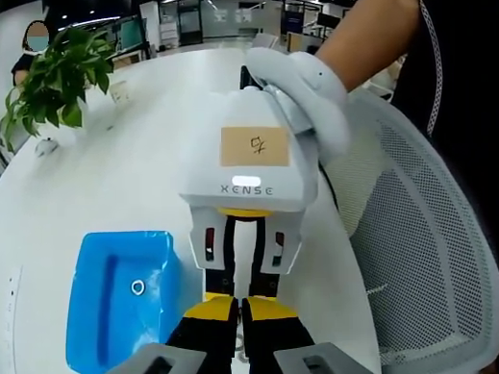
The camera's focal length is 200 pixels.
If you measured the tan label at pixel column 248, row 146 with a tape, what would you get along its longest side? around 26 mm
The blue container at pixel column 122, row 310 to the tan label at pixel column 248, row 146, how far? around 233 mm
